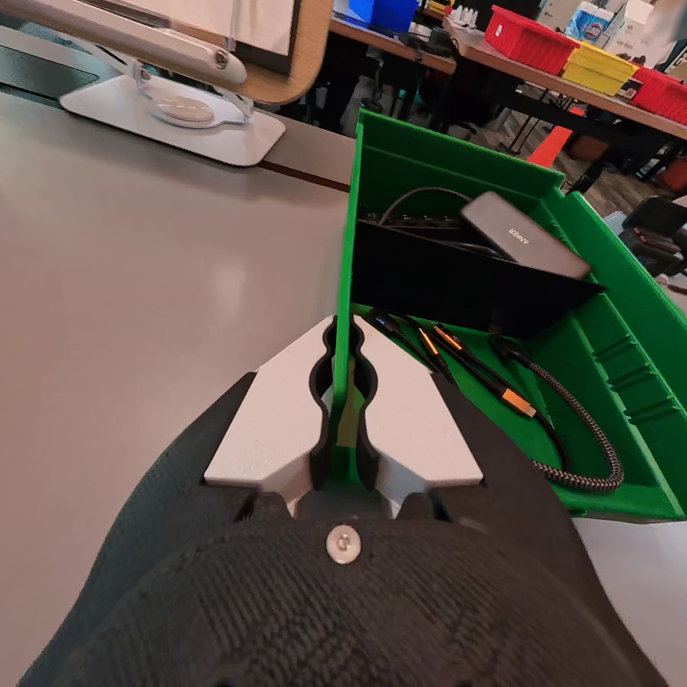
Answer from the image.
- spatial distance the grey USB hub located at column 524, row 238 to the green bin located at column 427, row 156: 4.8 in
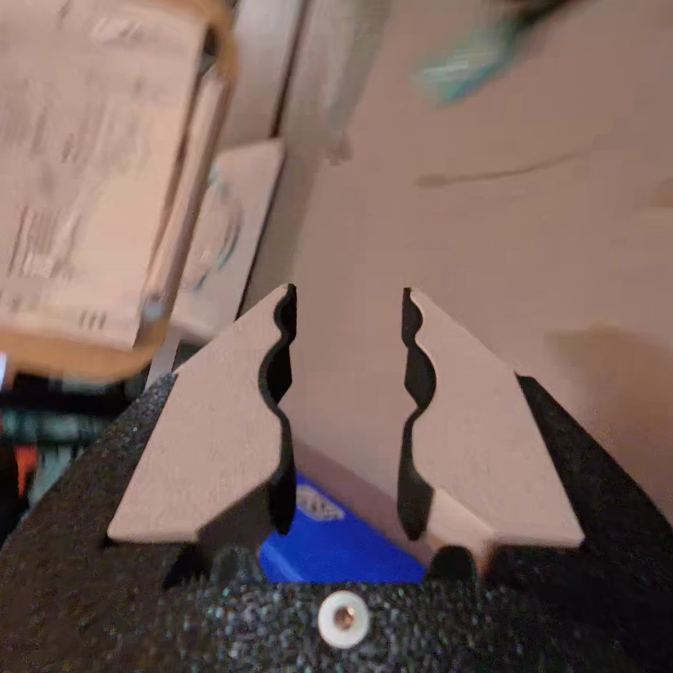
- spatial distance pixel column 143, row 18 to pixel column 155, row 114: 3.1 in
